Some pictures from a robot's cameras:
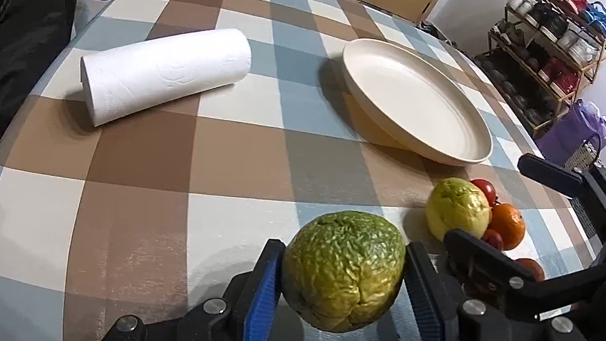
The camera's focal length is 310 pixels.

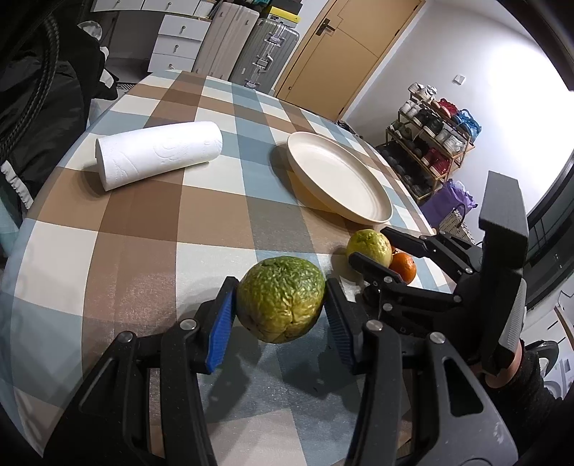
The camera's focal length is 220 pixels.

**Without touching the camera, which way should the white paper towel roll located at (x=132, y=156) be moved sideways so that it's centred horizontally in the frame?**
right

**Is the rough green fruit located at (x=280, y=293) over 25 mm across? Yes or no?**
yes

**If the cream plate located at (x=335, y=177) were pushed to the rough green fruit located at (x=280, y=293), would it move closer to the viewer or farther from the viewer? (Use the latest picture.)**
closer

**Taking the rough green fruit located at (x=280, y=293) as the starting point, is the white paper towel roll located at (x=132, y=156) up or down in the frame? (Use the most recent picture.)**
up

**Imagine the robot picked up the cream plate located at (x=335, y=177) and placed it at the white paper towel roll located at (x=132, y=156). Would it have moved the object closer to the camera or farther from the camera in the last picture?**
closer

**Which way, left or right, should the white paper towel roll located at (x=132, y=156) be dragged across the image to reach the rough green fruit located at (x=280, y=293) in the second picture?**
right

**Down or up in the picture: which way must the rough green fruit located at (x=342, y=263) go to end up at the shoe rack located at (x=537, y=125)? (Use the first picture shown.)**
up

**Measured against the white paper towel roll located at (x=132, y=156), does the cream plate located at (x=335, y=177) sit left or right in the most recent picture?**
right

